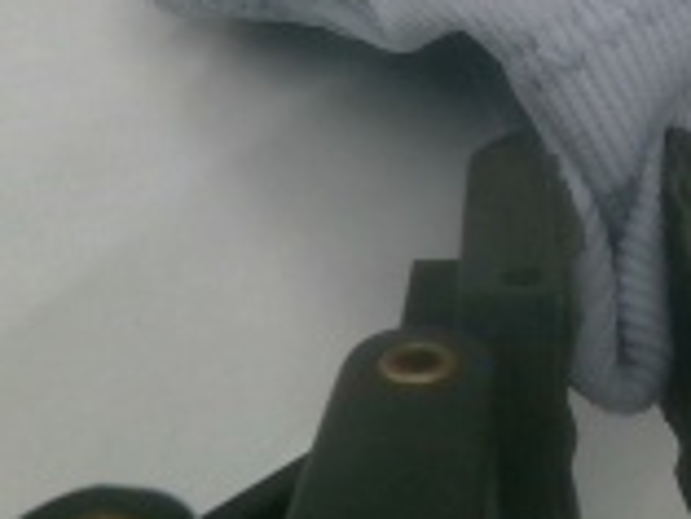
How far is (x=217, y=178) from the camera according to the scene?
0.523ft

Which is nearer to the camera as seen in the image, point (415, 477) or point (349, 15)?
point (415, 477)

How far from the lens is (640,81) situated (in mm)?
96

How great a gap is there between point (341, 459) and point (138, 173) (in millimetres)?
103

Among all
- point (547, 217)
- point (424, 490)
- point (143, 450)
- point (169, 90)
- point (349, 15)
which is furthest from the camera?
point (169, 90)

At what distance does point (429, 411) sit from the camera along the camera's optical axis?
6.8 cm

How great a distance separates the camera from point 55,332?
149mm

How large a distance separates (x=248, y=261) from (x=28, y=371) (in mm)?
34

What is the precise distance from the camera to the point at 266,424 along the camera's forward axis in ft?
0.476

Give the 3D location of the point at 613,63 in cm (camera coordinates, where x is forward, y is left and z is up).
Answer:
(9.4, -2.7, 2.0)

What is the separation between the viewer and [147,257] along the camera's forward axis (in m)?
0.154

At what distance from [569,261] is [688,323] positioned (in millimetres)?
12

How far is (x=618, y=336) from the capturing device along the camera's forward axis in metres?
0.093

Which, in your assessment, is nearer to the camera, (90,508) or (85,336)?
(90,508)

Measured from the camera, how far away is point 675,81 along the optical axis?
0.101 metres

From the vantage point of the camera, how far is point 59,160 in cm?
15.9

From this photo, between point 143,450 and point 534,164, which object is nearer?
point 534,164

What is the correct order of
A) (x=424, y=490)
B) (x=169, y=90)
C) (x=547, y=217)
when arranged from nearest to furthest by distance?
(x=424, y=490) < (x=547, y=217) < (x=169, y=90)

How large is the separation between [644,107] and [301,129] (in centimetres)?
7.6

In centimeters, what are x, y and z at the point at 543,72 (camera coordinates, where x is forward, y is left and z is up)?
(9.4, -2.0, 1.9)

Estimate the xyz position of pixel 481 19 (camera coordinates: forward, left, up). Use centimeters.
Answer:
(9.6, -1.4, 2.5)

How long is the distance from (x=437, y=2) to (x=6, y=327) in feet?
0.276

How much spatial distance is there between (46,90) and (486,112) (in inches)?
2.87
